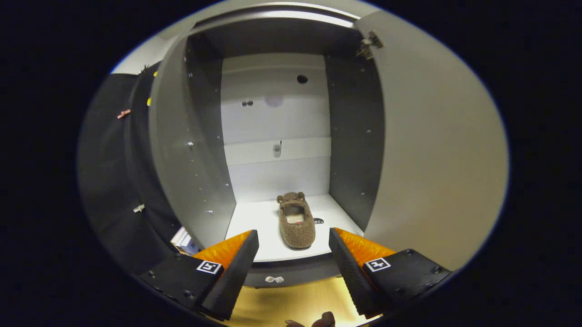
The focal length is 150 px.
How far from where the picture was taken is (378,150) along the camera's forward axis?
0.245 metres

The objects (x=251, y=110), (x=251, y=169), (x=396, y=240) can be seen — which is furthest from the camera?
(x=251, y=169)

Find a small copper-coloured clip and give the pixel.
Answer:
(122, 114)

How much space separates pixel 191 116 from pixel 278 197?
0.312 m

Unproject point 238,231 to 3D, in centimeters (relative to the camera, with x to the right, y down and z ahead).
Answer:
(-14.7, 18.6, 33.9)

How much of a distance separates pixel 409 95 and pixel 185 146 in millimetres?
350

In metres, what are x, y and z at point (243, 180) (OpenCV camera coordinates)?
(-0.165, 0.039, 0.462)

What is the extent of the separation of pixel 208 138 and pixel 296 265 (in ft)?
1.272

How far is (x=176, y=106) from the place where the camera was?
0.498 ft

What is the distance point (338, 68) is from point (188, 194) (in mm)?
480

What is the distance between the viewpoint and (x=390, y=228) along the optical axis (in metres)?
0.202

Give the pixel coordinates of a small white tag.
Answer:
(138,208)

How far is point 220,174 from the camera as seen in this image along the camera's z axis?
1.208 feet

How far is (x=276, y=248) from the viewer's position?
283mm

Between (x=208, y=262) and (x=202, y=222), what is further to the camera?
(x=202, y=222)

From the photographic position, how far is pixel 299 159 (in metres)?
0.470

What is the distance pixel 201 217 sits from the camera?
8.63 inches

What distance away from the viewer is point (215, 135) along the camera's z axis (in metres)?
0.338

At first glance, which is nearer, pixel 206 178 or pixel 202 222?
pixel 202 222

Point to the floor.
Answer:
(291, 304)
